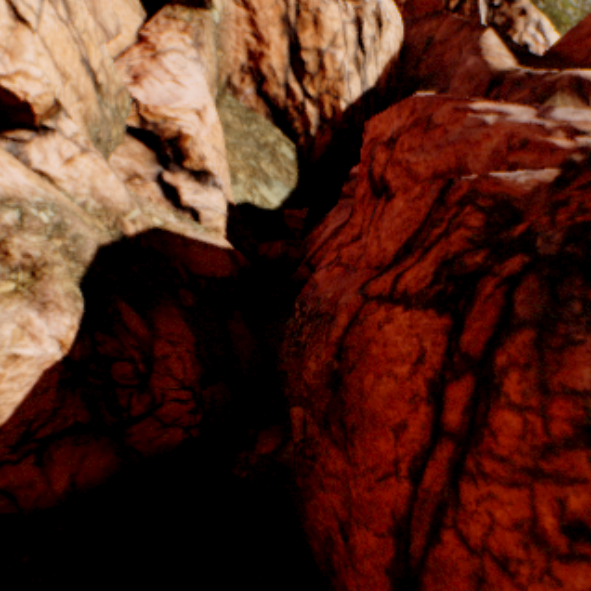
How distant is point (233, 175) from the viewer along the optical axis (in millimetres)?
23646

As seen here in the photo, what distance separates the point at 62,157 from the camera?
15.9 m

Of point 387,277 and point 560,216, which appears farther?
point 387,277

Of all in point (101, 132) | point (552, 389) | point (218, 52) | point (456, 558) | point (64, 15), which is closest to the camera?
point (552, 389)

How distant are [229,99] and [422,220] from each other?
56.9ft

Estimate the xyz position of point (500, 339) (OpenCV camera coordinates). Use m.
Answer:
(2.85, 0.63, 8.02)

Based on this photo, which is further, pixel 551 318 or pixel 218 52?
pixel 218 52

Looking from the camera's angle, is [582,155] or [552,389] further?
[582,155]

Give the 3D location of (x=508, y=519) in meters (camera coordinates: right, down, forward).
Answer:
(2.84, 2.98, 7.33)

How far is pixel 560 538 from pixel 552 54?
31.3m

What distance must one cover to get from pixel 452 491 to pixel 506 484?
3.95 feet

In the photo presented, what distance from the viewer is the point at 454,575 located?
7.99 m

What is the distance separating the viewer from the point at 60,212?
47.2ft

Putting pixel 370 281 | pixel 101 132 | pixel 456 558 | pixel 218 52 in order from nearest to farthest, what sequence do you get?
pixel 456 558 < pixel 370 281 < pixel 101 132 < pixel 218 52

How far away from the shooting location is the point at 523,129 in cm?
1136

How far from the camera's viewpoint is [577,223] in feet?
27.7

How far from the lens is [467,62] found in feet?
87.2

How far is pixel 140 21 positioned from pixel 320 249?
46.5ft

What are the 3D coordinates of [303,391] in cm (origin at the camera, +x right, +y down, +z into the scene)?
(21, 217, 1295)

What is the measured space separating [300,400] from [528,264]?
20.8 feet

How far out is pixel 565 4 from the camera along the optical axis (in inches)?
2068

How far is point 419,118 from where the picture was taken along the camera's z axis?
521 inches

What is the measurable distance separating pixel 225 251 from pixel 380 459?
32.2 feet
